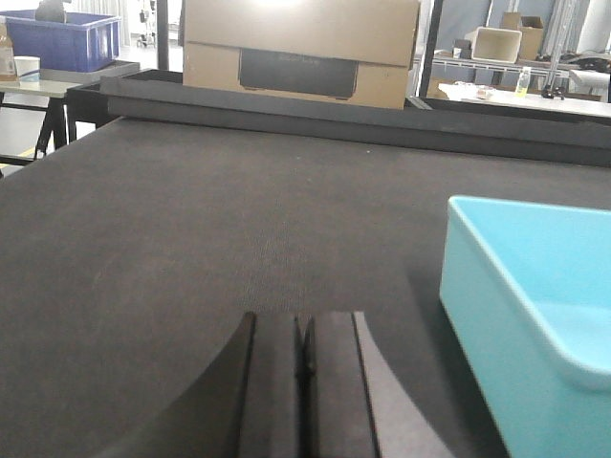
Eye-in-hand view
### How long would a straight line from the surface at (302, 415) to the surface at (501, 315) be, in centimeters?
Estimated: 26.4 cm.

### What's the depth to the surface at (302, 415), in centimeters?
It's 8.0 cm away.

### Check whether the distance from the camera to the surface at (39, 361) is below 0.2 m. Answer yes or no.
no

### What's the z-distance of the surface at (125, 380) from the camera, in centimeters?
About 33.0 cm from the camera.

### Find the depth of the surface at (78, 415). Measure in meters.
Close to 0.299 m.

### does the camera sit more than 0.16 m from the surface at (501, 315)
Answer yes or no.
yes

